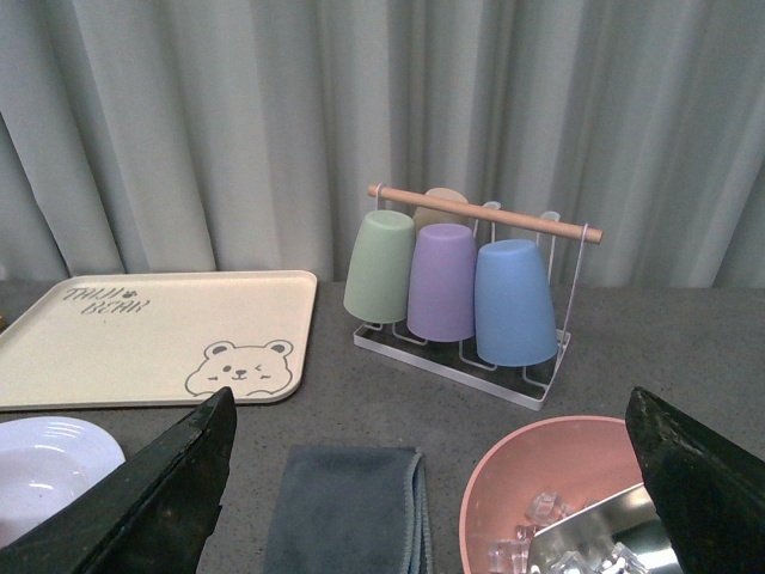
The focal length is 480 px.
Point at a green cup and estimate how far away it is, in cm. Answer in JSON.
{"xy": [384, 248], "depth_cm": 48.5}
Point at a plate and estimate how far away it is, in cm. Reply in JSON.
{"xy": [54, 457], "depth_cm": 41.8}
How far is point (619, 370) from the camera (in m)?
0.535
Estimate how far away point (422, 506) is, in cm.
37.8
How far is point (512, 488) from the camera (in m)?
0.335
